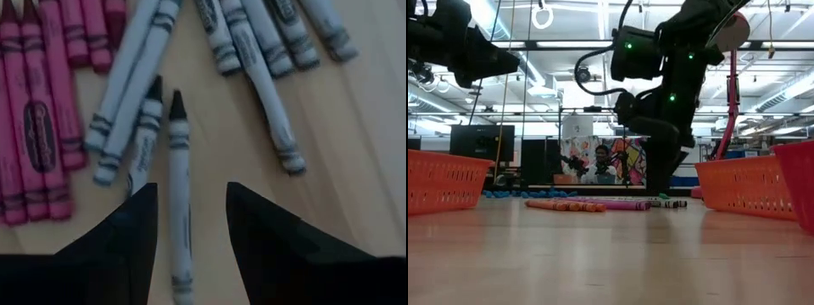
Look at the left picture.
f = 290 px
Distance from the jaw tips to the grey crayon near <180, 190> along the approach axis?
about 0.016 meters
